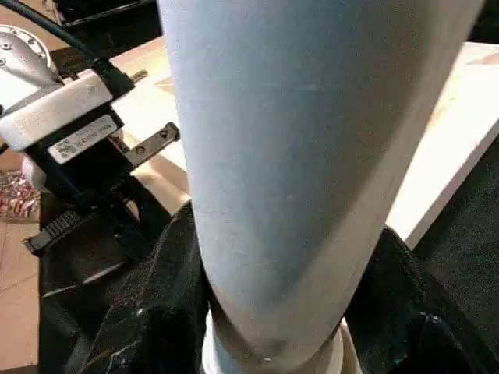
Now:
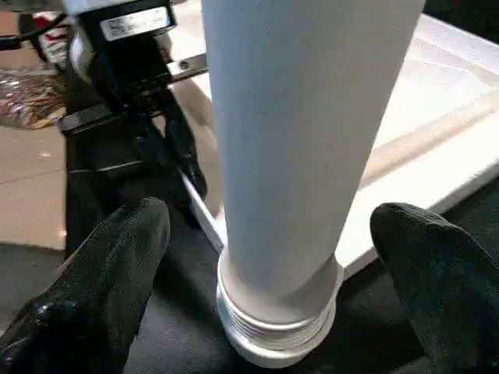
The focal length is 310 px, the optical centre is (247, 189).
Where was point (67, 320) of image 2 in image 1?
on the gripper
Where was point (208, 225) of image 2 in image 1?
hidden
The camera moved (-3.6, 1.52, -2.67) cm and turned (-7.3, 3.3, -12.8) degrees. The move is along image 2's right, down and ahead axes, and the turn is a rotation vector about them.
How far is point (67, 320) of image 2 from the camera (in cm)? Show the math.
Same point in image 1: it moves with the camera, so can't triangulate
Estimated depth ~ 5.5 cm
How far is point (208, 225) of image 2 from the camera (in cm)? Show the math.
Same point in image 1: hidden, so can't triangulate
Estimated depth ~ 20.6 cm
